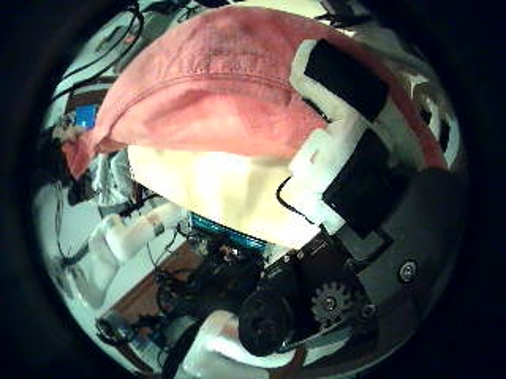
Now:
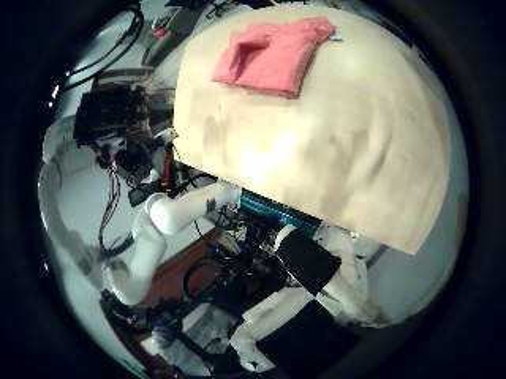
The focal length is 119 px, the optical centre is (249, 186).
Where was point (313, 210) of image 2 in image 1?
[252, 231]
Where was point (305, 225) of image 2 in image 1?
[252, 243]
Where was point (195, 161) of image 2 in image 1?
[145, 180]
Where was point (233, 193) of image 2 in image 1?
[182, 213]
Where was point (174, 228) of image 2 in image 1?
[126, 253]
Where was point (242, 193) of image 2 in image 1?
[191, 213]
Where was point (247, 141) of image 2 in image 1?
[181, 163]
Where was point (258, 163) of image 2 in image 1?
[193, 185]
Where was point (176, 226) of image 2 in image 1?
[127, 252]
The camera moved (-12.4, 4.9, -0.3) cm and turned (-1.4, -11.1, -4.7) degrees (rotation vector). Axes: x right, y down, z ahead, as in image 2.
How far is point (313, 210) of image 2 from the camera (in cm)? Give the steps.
Same point in image 1: (252, 231)
Lens distortion: too large to triangulate
Depth by eye ≈ 31.3 cm
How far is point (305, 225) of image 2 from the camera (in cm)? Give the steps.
Same point in image 1: (252, 243)
Lens distortion: too large to triangulate
Depth by eye ≈ 38.4 cm
